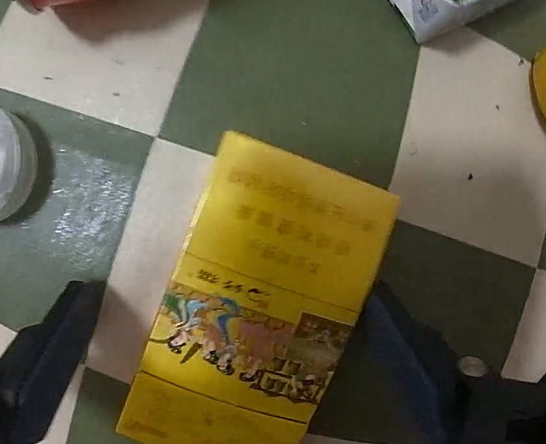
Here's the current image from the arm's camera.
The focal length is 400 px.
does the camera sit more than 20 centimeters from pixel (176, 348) No.
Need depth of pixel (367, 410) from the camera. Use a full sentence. The distance from the camera to pixel (367, 410) is 11.4 centimeters.
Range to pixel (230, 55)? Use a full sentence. Measured from the camera, pixel (230, 55) is 10.5 centimeters away.
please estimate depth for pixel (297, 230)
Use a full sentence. Along the camera's viewing axis, pixel (297, 230) is 9.5 centimeters out.
